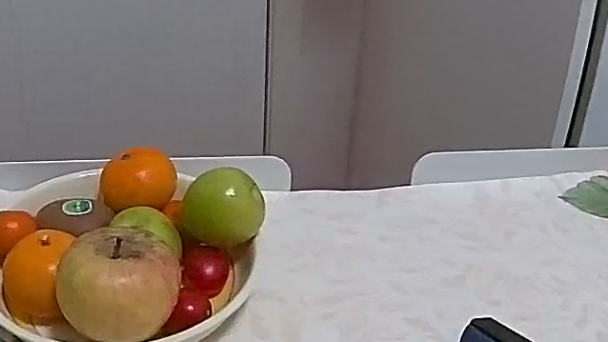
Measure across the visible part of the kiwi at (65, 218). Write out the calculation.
True size ~ 5.3 cm
Edges: (37, 223), (110, 211)
Size in pixels = sqrt((110 - 37)**2 + (223 - 211)**2) = 74 px
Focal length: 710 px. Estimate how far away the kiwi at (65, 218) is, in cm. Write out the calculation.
Distance from the camera = focal length * true size / size in pixels = 710 * 5.3 / 74 = 50.9 cm
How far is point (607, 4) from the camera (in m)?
0.59
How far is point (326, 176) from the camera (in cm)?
161.5
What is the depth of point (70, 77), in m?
1.44
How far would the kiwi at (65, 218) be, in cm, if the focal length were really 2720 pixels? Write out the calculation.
Distance from the camera = focal length * true size / size in pixels = 2720 * 5.3 / 74 = 194.8 cm
